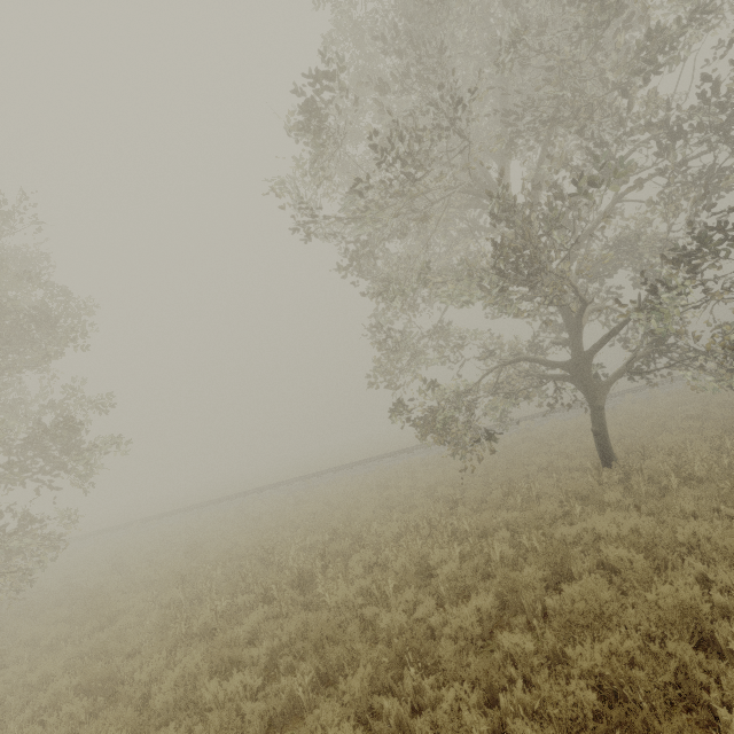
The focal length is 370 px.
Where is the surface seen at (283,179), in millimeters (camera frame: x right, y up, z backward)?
(-1988, 4483, -8773)

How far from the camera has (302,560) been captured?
9.57 meters

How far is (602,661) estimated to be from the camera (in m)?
3.98

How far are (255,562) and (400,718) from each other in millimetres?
7986

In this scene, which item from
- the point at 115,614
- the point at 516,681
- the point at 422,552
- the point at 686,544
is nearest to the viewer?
the point at 516,681

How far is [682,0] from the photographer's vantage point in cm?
767

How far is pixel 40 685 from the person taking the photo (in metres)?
7.23

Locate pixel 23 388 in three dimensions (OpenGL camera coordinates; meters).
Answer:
(-15.81, -0.98, -16.89)

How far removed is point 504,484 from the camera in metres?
11.5

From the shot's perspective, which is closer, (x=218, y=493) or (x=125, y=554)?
(x=125, y=554)

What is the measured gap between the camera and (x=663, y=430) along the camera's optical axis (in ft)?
47.2

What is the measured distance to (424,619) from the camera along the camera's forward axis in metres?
6.21

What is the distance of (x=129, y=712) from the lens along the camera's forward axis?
5188 millimetres

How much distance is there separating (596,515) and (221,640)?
7.83 meters

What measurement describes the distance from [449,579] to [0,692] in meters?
8.73

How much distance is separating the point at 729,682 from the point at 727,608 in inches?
56.7

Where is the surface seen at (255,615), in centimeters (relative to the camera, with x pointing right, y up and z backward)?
(-221, -490, -724)

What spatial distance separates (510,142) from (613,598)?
10409 millimetres

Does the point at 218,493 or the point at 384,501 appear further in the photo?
the point at 218,493

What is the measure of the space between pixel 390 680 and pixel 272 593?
15.5 feet

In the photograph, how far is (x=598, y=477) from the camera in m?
9.91

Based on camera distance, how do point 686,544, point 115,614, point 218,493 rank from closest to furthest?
point 686,544 < point 115,614 < point 218,493

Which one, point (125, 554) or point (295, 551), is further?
point (125, 554)
